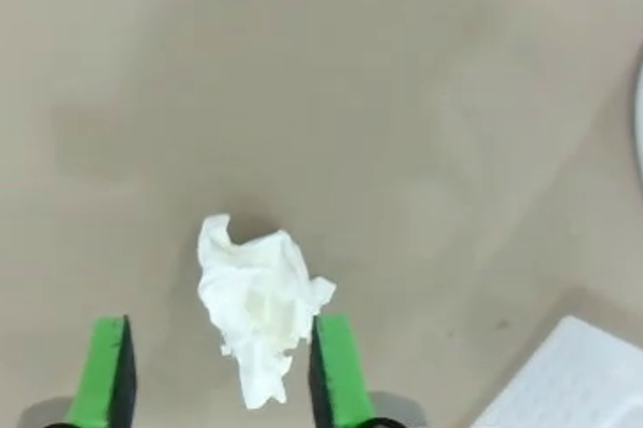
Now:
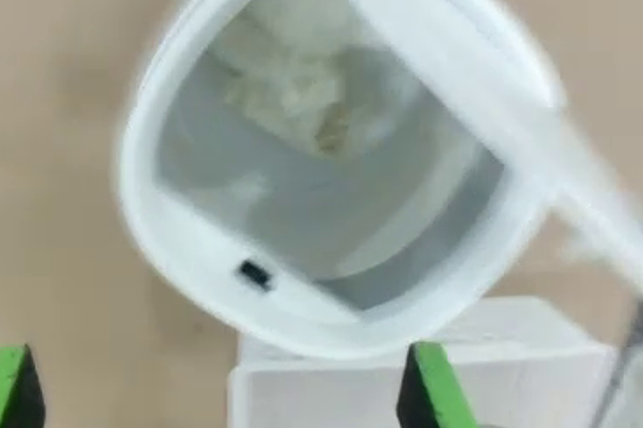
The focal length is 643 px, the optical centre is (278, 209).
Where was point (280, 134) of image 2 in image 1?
out of view
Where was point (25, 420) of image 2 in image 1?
on the gripper
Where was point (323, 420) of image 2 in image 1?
out of view
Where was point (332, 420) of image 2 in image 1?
out of view
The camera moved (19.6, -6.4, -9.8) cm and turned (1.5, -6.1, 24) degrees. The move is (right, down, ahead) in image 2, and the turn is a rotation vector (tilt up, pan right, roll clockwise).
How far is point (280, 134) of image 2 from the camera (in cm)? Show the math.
Same point in image 1: out of view, so can't triangulate
Depth ≈ 31.3 cm
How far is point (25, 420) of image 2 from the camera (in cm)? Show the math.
Same point in image 1: it moves with the camera, so can't triangulate
Depth ≈ 11.8 cm
